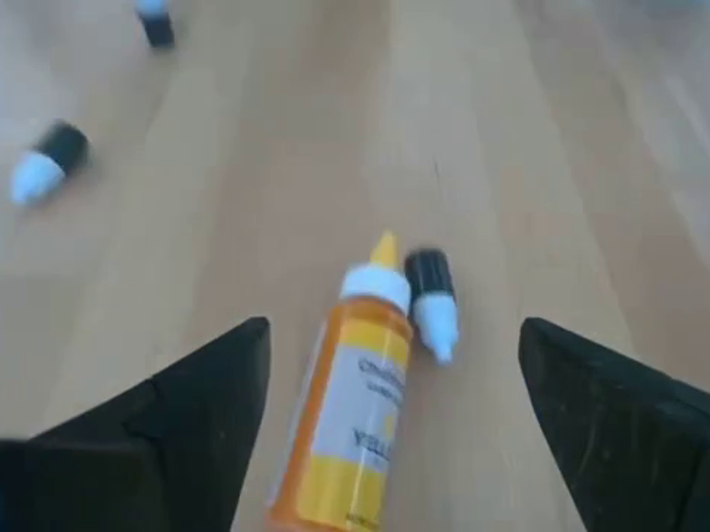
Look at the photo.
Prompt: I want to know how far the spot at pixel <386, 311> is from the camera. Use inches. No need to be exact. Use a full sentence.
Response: The camera sees the spot at pixel <386, 311> at a depth of 7in.

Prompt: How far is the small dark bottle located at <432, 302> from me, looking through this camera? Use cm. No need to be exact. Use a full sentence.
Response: The distance from the camera to the small dark bottle located at <432, 302> is 19cm.

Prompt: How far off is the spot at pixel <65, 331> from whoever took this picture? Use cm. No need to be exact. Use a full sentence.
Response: The estimated depth of the spot at pixel <65, 331> from the camera is 20cm.

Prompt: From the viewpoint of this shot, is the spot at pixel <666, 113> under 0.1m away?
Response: Nope

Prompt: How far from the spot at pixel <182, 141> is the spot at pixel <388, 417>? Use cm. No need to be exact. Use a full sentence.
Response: In the real scene, the spot at pixel <388, 417> and the spot at pixel <182, 141> are separated by 20cm, point to point.

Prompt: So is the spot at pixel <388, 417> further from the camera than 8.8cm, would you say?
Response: Yep

